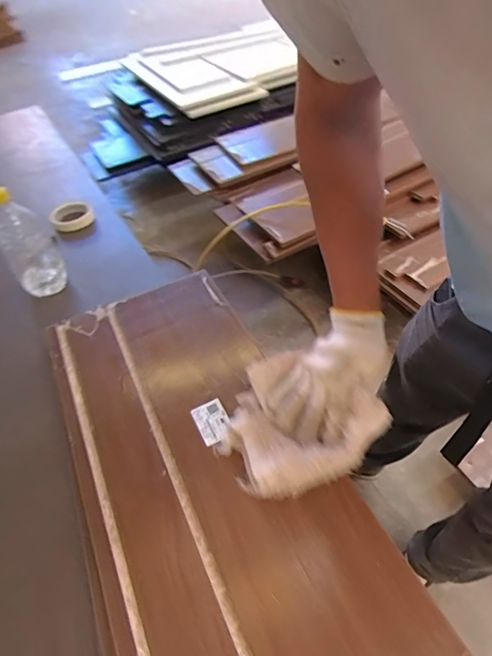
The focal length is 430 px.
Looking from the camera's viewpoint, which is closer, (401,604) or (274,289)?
(401,604)

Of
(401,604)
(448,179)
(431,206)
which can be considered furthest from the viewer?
(431,206)

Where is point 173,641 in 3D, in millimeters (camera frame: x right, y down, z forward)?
(-68, 292, 383)

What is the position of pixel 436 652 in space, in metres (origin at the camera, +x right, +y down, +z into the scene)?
(0.165, 0.282, 0.350)

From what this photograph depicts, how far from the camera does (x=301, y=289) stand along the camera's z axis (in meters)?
1.63

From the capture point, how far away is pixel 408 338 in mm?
703

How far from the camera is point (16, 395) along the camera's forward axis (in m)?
1.00

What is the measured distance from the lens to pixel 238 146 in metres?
1.72

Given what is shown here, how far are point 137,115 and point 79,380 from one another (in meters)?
2.27

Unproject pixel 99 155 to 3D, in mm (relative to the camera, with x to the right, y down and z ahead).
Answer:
(-753, -888, 2273)

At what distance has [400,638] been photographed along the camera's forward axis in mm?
357

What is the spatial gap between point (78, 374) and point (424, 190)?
1.26 metres

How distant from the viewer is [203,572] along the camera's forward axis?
0.43m

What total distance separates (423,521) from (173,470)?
2.582 ft

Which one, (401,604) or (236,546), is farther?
(236,546)

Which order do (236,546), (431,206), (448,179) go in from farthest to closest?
(431,206)
(236,546)
(448,179)

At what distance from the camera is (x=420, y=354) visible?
66.3 cm

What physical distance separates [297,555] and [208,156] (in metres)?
1.52

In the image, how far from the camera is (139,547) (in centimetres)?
44.5

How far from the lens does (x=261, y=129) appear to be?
1.77 metres

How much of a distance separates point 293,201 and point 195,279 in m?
0.76

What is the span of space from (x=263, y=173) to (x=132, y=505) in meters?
1.36

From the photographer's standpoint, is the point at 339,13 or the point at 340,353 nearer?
the point at 339,13
